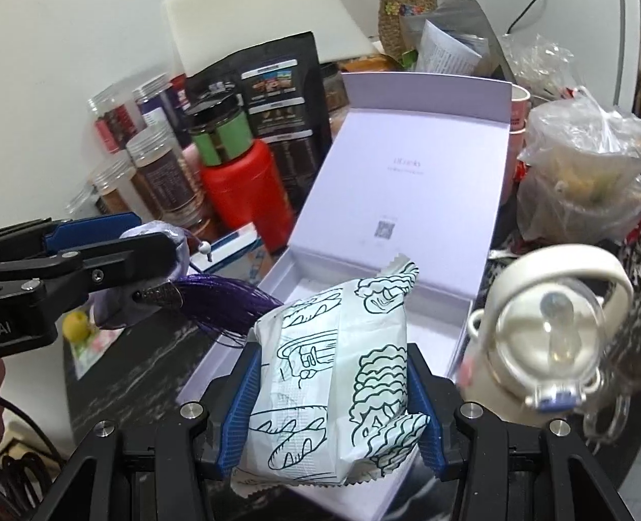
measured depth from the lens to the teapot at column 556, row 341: 13.2 centimetres
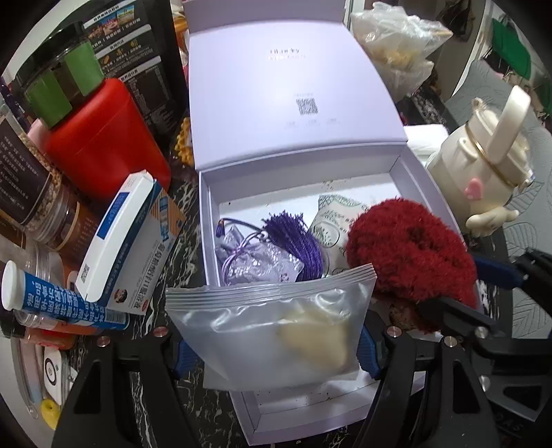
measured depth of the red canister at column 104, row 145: 12.3 centimetres
